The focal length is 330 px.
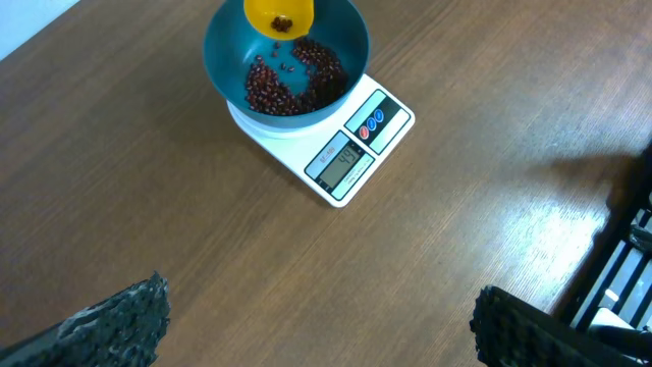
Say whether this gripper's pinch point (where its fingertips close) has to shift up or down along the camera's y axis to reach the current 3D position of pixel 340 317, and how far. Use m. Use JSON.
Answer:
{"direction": "down", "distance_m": 0.112}

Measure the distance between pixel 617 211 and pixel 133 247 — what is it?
0.578 m

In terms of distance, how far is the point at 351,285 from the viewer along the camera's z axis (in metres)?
0.371

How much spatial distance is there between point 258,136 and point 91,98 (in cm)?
23.9

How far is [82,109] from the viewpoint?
42.7 cm

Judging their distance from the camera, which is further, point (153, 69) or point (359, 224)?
point (153, 69)

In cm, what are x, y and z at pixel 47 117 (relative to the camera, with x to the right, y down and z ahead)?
(-36.2, -8.6, 42.4)

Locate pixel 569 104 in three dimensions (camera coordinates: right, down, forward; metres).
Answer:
(0.322, -0.106, 0.433)

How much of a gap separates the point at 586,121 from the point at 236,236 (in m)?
0.467

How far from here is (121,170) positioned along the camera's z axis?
405 mm

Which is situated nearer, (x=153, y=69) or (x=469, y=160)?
(x=469, y=160)

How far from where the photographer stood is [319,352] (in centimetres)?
35.2

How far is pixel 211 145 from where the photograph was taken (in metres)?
0.414

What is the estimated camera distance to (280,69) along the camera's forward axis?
0.397 metres

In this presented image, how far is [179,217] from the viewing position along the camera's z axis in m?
0.390

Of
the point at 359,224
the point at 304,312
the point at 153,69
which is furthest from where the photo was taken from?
the point at 153,69

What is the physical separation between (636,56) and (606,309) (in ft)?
1.154

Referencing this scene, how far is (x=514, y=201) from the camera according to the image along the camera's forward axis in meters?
0.398

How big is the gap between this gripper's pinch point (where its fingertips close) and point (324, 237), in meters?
0.291

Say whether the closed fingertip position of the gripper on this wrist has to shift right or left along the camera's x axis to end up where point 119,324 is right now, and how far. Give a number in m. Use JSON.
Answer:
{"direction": "left", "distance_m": 0.046}

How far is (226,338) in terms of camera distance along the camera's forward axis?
0.355m

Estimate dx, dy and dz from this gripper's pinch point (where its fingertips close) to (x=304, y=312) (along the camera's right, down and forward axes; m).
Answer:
(-0.024, 0.107, 0.267)

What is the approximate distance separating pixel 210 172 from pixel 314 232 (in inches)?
5.80

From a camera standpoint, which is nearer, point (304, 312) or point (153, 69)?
point (304, 312)

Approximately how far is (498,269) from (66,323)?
1.326ft

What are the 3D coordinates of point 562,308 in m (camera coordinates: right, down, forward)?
(0.265, 0.139, 0.367)

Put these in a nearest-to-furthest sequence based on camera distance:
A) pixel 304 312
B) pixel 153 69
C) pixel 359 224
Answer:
pixel 304 312, pixel 359 224, pixel 153 69
